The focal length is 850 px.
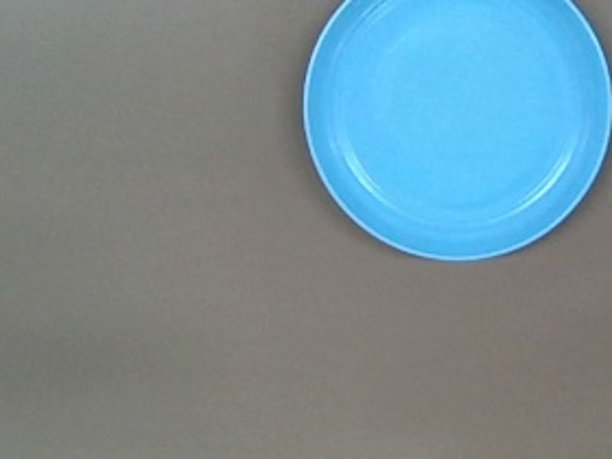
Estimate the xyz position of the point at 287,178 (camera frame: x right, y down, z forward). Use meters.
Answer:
(-0.011, -0.035, 0.585)

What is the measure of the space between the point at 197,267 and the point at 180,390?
3.72 inches

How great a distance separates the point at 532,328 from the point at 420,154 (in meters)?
0.15

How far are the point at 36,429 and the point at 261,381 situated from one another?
0.17 meters

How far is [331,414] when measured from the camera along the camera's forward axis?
622 millimetres

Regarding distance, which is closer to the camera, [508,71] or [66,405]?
[508,71]

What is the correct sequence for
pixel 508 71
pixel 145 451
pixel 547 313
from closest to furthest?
pixel 508 71 < pixel 547 313 < pixel 145 451

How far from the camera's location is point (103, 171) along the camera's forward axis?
608mm

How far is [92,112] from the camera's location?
0.60 m

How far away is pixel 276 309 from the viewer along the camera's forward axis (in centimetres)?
61.0

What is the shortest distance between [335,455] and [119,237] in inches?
8.67

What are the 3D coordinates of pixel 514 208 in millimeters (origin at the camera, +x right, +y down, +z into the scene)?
(139, -14, 552)

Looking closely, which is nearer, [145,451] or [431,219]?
[431,219]

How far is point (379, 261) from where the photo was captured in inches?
23.13

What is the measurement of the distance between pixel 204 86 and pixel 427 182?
16.2 centimetres

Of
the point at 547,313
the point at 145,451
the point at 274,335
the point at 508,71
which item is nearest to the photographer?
the point at 508,71

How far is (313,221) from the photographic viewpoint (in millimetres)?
589

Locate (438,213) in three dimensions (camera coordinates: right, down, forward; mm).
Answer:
(89, -11, 562)

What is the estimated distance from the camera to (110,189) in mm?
610

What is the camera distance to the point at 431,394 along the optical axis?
1.981 feet

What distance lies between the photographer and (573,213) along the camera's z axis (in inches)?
21.83

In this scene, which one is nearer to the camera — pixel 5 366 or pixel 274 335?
pixel 274 335

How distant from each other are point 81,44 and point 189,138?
0.303 feet
